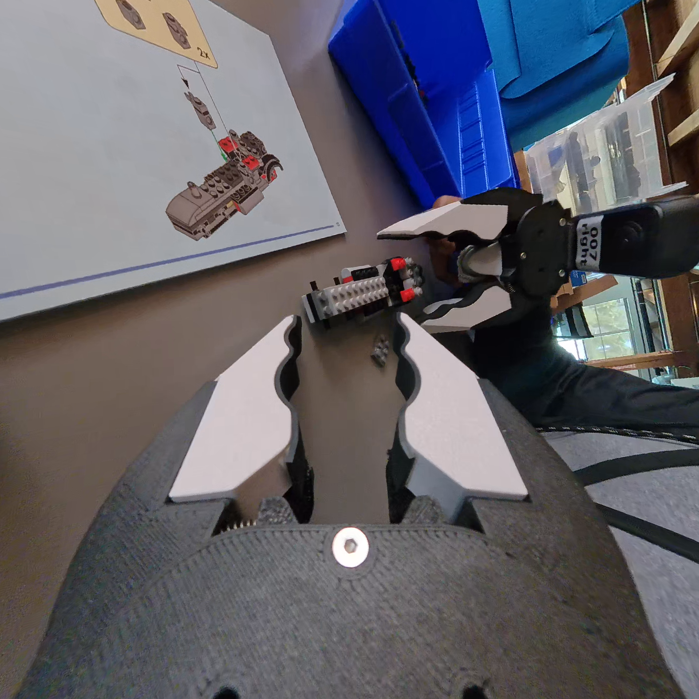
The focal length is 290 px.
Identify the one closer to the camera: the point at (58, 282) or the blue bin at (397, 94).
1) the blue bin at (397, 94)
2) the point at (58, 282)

2)

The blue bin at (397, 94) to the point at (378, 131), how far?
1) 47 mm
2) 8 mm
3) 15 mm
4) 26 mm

1)

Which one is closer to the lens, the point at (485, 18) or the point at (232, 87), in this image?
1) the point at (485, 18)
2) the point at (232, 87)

2)

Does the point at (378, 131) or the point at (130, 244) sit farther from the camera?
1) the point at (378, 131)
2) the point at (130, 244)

1)

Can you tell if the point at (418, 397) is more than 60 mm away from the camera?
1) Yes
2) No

1)

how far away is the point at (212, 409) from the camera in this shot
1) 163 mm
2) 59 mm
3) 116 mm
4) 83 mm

4)

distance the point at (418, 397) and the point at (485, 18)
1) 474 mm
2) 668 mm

2)

